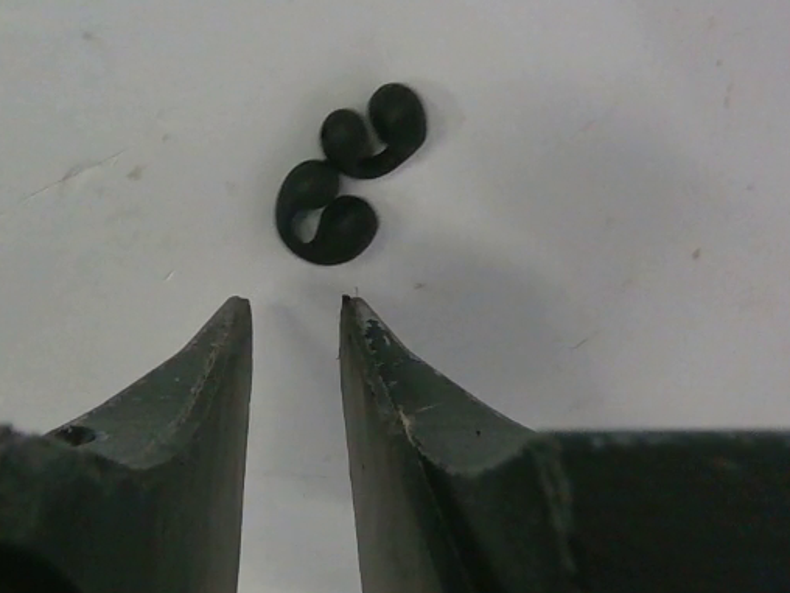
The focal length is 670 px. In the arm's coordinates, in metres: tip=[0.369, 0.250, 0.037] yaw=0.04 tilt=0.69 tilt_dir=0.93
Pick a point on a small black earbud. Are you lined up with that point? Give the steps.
Small black earbud: at (311, 187)
Going straight down, the gripper lands at: (251, 272)
Gap right in the image ≈ 0.013 m
Gap up in the image ≈ 0.022 m
Image right, in the arm's axes = (cos(yaw), sin(yaw)) = (cos(0.04), sin(0.04)) = (0.999, 0.040)
Image up, in the arm's axes = (-sin(yaw), cos(yaw)) = (-0.040, 0.999)
Move = gap right * image right + gap up * image up = 0.013 * (0.999, 0.040) + 0.022 * (-0.040, 0.999) = (0.012, 0.022) m
Goal = tip + move = (0.369, 0.250) + (0.012, 0.022) = (0.381, 0.272) m
Distance to move = sqrt(0.012^2 + 0.022^2) = 0.025 m
Lined up (within 0.02 m)? 0.025 >= 0.02, so no
